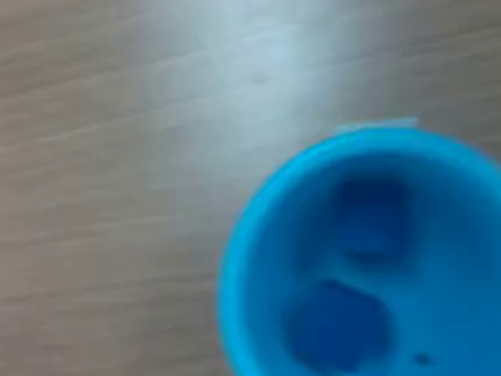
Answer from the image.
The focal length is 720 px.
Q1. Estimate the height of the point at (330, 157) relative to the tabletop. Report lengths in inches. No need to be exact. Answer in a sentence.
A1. Measured up from the tabletop, the point at (330, 157) is at 3 inches.

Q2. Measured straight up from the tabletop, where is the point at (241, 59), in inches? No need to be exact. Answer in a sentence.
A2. Relative to the tabletop, the height of the point at (241, 59) is 0 inches.

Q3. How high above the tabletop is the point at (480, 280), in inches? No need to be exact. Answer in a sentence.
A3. The point at (480, 280) is 1 inch above the tabletop.

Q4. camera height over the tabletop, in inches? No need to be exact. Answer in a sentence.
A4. The lens's height over the tabletop is 12 inches.

